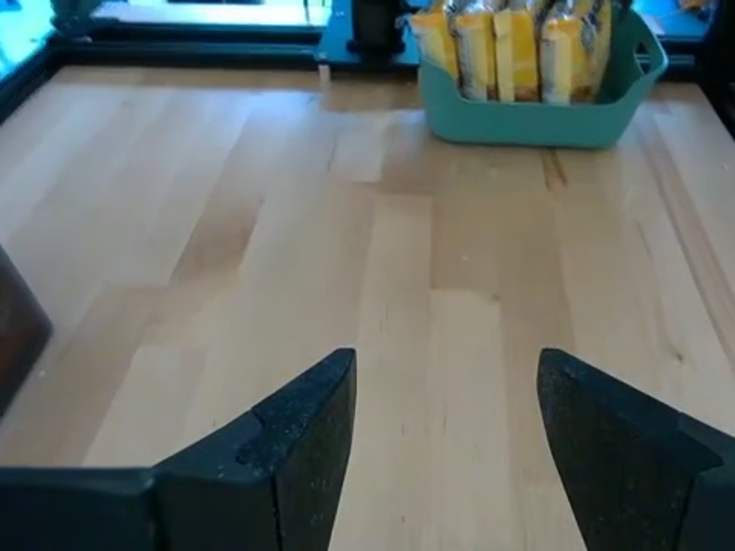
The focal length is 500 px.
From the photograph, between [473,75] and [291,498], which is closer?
[291,498]

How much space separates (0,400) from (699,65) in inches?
26.36

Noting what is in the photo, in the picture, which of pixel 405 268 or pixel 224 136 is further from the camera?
pixel 224 136

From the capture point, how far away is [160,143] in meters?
0.477

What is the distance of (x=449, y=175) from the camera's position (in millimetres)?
427

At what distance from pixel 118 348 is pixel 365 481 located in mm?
183

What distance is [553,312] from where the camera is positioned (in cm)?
32.6

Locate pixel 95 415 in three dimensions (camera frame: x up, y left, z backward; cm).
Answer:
(-8.2, 15.8, -29.7)

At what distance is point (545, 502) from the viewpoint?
9.77 inches

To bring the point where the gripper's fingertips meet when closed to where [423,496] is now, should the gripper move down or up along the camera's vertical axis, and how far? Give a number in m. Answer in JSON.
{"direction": "down", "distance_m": 0.095}

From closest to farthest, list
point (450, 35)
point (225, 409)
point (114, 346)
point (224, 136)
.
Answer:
point (225, 409), point (114, 346), point (450, 35), point (224, 136)

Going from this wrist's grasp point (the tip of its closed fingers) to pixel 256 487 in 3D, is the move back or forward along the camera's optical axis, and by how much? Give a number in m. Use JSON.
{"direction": "back", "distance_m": 0.054}

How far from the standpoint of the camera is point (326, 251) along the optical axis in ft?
1.229

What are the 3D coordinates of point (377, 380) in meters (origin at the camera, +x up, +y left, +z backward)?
(-0.064, -0.006, -0.301)

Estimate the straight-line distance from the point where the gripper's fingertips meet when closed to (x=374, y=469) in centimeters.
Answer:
17.9

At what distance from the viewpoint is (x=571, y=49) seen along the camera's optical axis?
0.386 metres

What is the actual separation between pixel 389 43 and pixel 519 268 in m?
0.313

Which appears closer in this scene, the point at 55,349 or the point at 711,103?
the point at 55,349

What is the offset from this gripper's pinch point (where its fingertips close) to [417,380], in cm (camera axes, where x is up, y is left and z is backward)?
(-4.3, -1.3, -19.0)

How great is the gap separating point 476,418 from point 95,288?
0.912ft

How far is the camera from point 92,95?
1.770 feet

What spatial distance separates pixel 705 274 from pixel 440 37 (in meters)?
0.270

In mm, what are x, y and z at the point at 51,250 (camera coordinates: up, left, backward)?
(19, 240, -391)

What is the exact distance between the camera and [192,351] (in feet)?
1.060

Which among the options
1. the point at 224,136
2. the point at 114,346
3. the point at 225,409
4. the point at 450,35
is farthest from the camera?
the point at 224,136

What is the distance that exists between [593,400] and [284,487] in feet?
0.163

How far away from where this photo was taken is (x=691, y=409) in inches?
10.83
